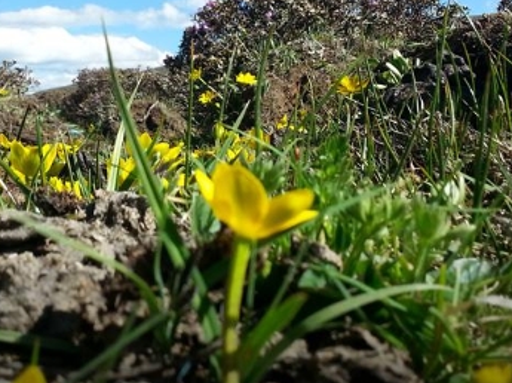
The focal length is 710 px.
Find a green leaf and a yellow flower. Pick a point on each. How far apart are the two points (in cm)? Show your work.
Green leaf: pixel (269, 328), depth ≈ 17.0 cm
Yellow flower: pixel (253, 202), depth ≈ 17.3 cm
Gap across the image ≈ 3.0 cm
Depth gap = 17.3 - 17.0 = 0.3 cm
Straight-line distance = √(gap across the image² + depth gap²) = √(3.0² + 0.3²) = 3.0 cm
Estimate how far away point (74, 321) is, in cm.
19.9
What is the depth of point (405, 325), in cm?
20.1
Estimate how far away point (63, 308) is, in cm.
20.1
